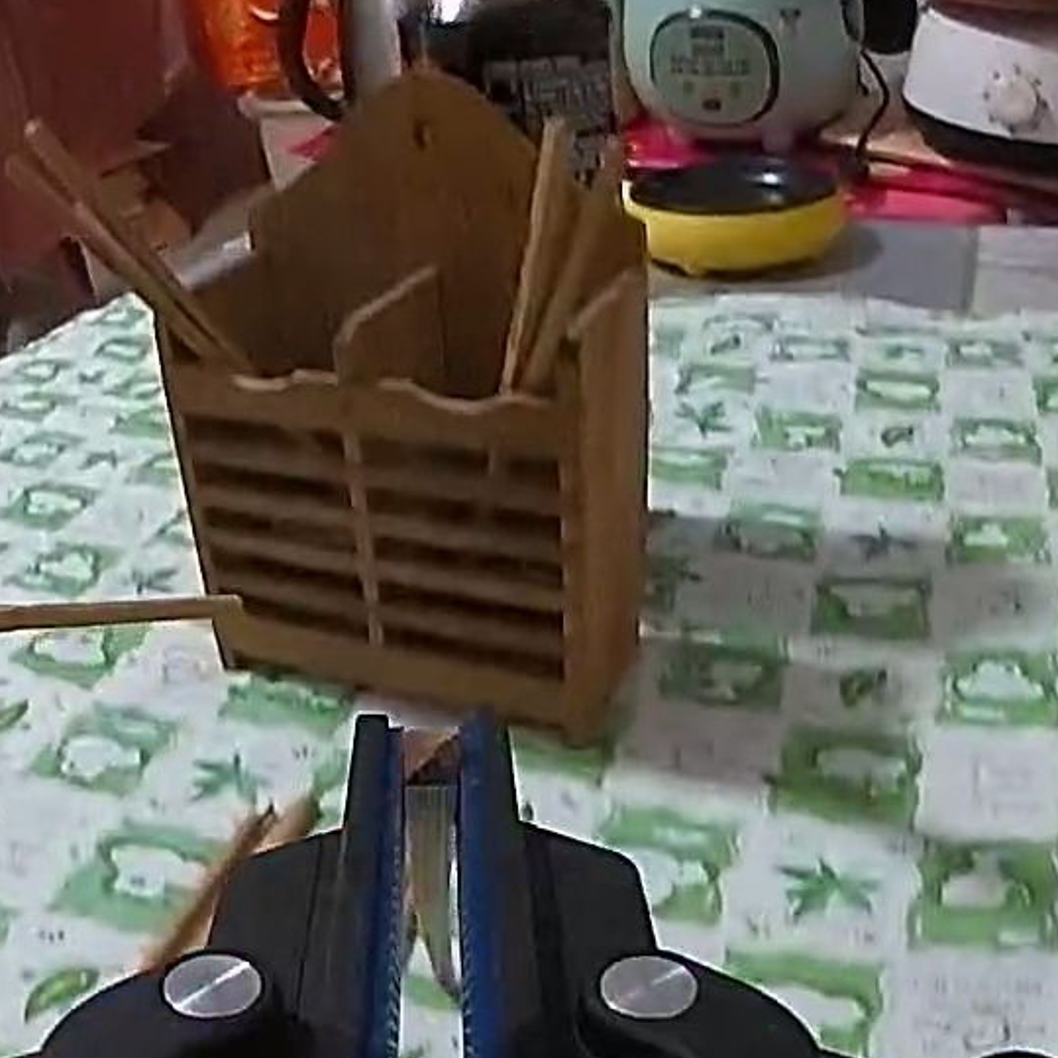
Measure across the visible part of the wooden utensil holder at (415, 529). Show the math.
Real span ≈ 20.3 cm
Edges: (400, 695), (409, 76)
Apparent span = √((409 − 400)² + (695 − 76)²) = 619 px
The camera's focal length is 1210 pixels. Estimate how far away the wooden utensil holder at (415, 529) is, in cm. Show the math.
Distance from the camera = focal length × real span / apparent span = 1210 × 20.3 / 619 = 39.7 cm
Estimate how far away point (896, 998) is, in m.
0.266
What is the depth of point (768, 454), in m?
0.532
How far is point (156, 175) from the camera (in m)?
2.304
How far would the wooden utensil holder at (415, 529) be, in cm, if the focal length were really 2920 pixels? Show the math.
Distance from the camera = focal length × real span / apparent span = 2920 × 20.3 / 619 = 95.8 cm
